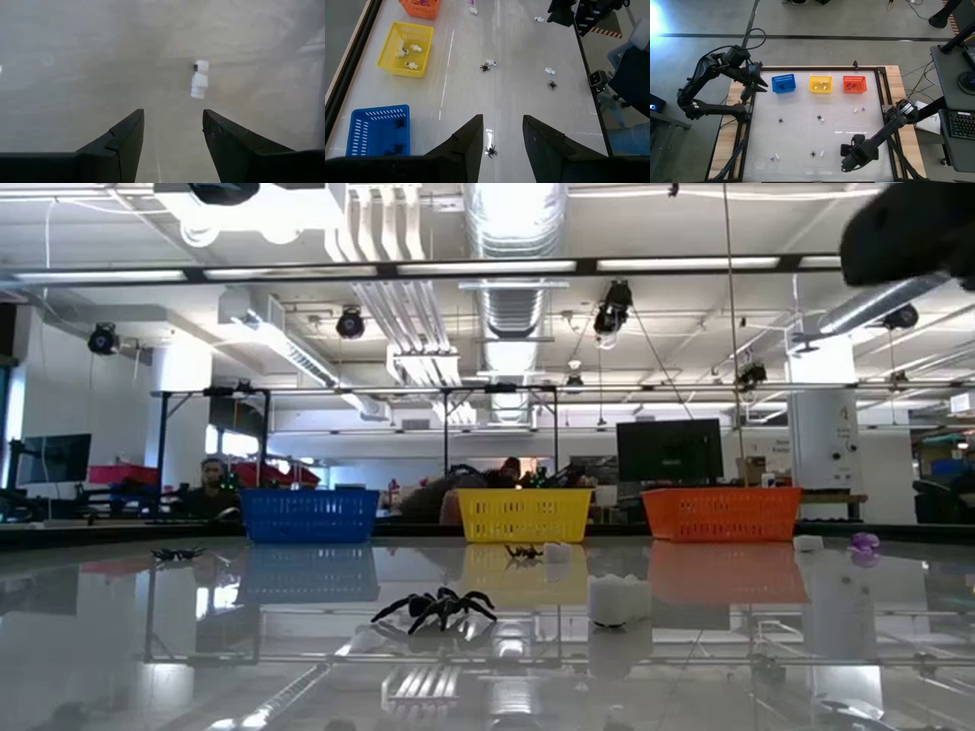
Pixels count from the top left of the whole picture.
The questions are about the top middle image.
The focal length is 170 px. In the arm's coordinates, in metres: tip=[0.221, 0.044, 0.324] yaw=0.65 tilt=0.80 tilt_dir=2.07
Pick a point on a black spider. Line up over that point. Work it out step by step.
Black spider: pixel (491, 150)
Spot straight below the gripper: (473, 157)
Gap right in the picture ≈ 0.045 m
Gap up in the picture ≈ 0.016 m
Picture right, in the arm's axes = (cos(yaw), sin(yaw)) = (cos(0.65), sin(0.65)) = (0.796, 0.605)
Picture up, in the arm's axes = (-sin(yaw), cos(yaw)) = (-0.605, 0.796)
Move = gap right · picture right + gap up · picture up = 0.045 · (0.796, 0.605) + 0.016 · (-0.605, 0.796) = (0.026, 0.040) m
Goal = tip + move = (0.221, 0.044) + (0.026, 0.040) = (0.247, 0.084) m
Distance to move = √(0.026² + 0.040²) = 0.048 m
Lined up before moving (within 0.02 m)? 0.048 ≥ 0.02, so no
